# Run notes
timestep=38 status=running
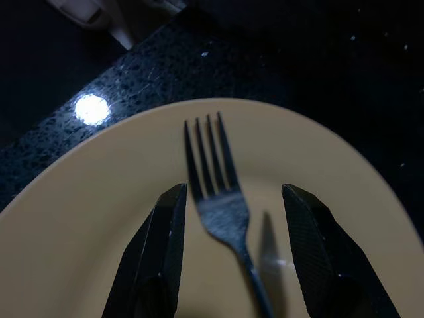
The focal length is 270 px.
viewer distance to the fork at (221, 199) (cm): 12.6
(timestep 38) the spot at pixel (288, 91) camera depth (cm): 17.3
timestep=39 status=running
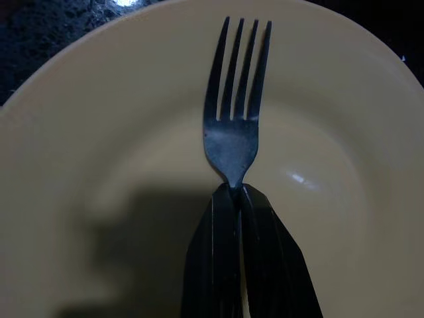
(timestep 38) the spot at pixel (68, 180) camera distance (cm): 10.3
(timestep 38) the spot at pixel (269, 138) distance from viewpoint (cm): 12.8
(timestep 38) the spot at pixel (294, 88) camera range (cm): 17.5
